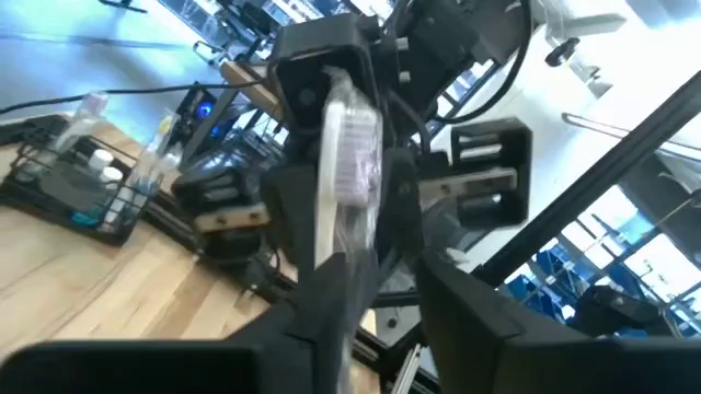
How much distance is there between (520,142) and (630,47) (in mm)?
4460

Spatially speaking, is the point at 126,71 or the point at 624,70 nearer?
the point at 126,71

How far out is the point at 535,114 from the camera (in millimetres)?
4008

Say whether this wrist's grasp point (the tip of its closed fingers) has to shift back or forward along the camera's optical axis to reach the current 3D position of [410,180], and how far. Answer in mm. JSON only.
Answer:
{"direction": "forward", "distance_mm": 58}

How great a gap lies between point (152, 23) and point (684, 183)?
21.602ft

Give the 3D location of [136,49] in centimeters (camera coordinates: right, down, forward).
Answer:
(-201.2, -140.2, 326.5)

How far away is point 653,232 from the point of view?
4.28 m

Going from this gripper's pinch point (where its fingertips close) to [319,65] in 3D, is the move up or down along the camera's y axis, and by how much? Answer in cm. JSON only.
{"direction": "up", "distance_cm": 8.3}

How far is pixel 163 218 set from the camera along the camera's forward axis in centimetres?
59.5

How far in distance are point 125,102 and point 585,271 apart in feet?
16.32

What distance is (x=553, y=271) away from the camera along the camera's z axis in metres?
4.34

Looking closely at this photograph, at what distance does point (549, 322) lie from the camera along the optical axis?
0.06 meters

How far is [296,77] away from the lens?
172 millimetres

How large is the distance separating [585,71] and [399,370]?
434.4 cm

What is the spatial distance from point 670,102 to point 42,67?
2.92 metres

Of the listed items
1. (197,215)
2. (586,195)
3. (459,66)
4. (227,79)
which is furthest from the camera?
(227,79)

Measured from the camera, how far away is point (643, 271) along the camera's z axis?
14.162 feet

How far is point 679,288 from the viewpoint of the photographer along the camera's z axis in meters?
4.22

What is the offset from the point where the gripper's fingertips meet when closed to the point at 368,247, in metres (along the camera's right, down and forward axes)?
(-0.004, 0.000, 0.031)

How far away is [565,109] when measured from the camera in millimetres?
3918

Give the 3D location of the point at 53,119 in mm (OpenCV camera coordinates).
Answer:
(-494, -133, 578)

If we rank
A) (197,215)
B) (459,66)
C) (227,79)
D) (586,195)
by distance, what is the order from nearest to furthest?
(197,215) → (459,66) → (586,195) → (227,79)

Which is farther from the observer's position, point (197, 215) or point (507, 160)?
point (197, 215)

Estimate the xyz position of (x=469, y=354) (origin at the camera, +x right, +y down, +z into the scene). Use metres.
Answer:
(0.023, 0.030, 0.070)

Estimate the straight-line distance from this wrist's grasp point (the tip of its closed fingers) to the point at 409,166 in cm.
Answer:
6.7

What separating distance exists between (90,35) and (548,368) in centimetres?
379.7

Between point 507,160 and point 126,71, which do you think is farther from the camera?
point 126,71
